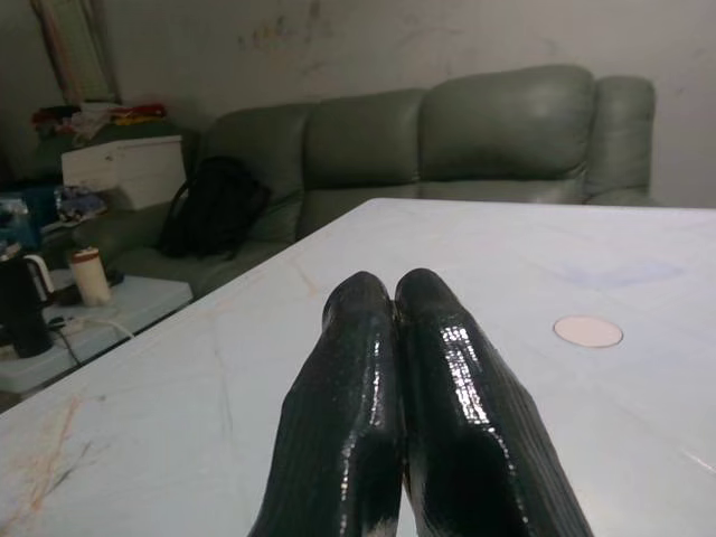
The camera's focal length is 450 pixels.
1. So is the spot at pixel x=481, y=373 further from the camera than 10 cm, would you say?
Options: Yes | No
No
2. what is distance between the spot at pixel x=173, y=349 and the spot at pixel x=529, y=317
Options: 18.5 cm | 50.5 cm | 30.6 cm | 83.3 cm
30.6 cm
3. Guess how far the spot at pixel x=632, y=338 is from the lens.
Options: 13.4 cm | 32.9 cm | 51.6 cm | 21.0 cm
32.9 cm
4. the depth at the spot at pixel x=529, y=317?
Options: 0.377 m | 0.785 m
0.377 m
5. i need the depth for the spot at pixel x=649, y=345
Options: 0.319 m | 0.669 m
0.319 m
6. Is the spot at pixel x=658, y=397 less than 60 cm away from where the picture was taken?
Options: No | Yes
Yes
